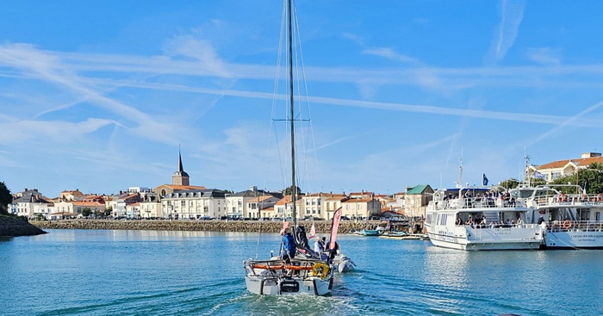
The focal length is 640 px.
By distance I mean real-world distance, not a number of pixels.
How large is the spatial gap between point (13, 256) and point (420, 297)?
47.4 m

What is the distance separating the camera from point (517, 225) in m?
57.7

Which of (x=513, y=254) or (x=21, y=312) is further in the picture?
(x=513, y=254)

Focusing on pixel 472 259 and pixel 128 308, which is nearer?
pixel 128 308

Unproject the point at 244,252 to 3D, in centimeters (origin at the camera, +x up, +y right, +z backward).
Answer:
(-967, -585, -6544)

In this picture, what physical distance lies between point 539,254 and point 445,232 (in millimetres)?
11175

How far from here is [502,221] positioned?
60.1 meters

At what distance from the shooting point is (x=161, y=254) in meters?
64.2

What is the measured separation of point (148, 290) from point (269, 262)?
8649 mm

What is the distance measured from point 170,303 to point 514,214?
39927 mm

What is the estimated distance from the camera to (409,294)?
1266 inches

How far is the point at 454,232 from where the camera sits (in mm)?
60500

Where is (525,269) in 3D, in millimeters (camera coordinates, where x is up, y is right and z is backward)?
(-7558, 15204, -43594)

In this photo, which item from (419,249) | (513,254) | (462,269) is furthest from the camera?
(419,249)

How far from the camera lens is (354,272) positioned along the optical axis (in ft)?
140

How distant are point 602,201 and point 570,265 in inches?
739

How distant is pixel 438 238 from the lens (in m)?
66.2

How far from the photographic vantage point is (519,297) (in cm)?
3192

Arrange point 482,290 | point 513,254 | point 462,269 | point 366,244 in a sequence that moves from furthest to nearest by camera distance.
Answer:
point 366,244
point 513,254
point 462,269
point 482,290

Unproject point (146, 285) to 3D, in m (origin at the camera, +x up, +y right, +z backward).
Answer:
(-7.46, -9.10, -37.50)

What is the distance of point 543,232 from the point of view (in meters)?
57.2

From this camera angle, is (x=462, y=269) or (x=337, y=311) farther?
(x=462, y=269)

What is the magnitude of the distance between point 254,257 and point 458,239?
62.1 ft
